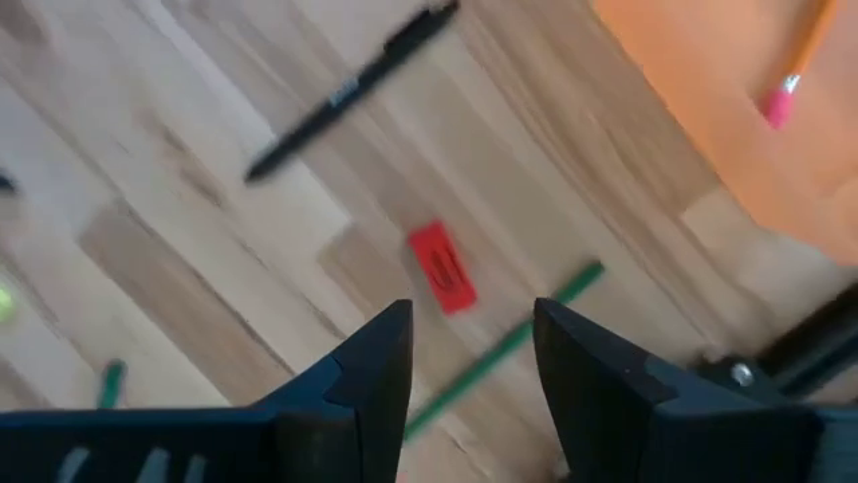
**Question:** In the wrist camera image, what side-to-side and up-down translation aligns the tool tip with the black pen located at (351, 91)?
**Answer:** left by 56 millimeters, up by 50 millimeters

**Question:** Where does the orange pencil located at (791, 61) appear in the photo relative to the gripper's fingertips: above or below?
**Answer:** above

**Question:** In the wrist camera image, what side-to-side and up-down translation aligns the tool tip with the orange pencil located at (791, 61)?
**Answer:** right by 168 millimeters, up by 65 millimeters

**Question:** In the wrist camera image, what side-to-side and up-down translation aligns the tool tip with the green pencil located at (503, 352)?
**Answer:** right by 27 millimeters, down by 89 millimeters

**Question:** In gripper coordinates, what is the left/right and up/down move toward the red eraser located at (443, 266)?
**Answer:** left by 8 millimeters, down by 40 millimeters

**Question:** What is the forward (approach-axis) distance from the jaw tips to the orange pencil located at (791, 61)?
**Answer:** 140 millimeters

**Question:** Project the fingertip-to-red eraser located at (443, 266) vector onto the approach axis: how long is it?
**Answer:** 123 millimeters

